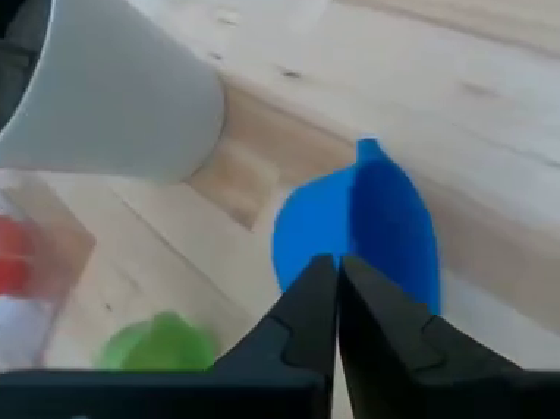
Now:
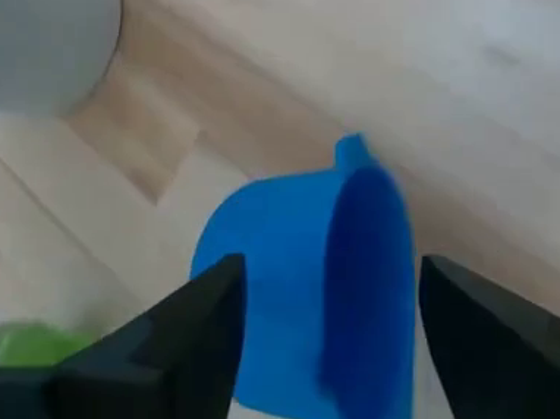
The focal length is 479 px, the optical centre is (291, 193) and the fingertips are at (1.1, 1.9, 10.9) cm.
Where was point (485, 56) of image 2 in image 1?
[463, 91]
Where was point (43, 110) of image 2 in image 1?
[173, 175]
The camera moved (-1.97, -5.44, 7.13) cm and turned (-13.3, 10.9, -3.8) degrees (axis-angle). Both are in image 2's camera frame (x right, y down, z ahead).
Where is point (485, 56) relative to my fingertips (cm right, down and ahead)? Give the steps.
Match in image 1: (463, 91)
Lens distortion: small
Without the rotation = (463, 91) rotated by (13.3, -10.9, 3.8) degrees = (384, -16)
Parallax in x = 384 - 485 = -101 px
Pixels from centre = 384 - 291 = 93 px
Depth = (focal length * move right - pixels from centre * move ahead) / parallax = (479 * (-1.97) - 93 * 7.13) / (-101) = (-943.63 - 663.09) / (-101) = -1606.72 / (-101) = 15.9 cm
Right of the camera = (x - centre x) * depth / focal length = (485 - 291) * 15.9 / 479 = 6.4 cm
Down from the camera = (y - centre y) * depth / focal length = (56 - 193) * 15.9 / 479 = -4.5 cm
Offset = (right, down, depth) - fingertips = (6.4, -4.5, 15.9) - (1.1, 1.9, 10.9) = (5.3, -6.4, 5.0) cm
Would closing now pinch that exact spot? no
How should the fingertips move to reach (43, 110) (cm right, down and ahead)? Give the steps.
Match in image 1: (173, 175)
Lens distortion: small
Without the rotation = (173, 175) rotated by (13.3, -10.9, 3.8) degrees = (68, 43)
Parallax in y = 43 - 110 = -67 px
Pixels from centre = 43 - 193 = -150 px
Depth = (focal length * move down - pixels from centre * move ahead) / parallax = (479 * (-5.44) - (-150) * 7.13) / (-67) = (-2605.76 - (-1069.5)) / (-67) = -1536.26 / (-67) = 22.9 cm
Right of the camera = (x - centre x) * depth / focal length = (43 - 291) * 22.9 / 479 = -11.9 cm
Down from the camera = (y - centre y) * depth / focal length = (110 - 193) * 22.9 / 479 = -4.0 cm
Offset = (right, down, depth) - fingertips = (-11.9, -4.0, 22.9) - (1.1, 1.9, 10.9) = (-13.0, -5.9, 12.0) cm
Would closing now pinch that exact spot? no
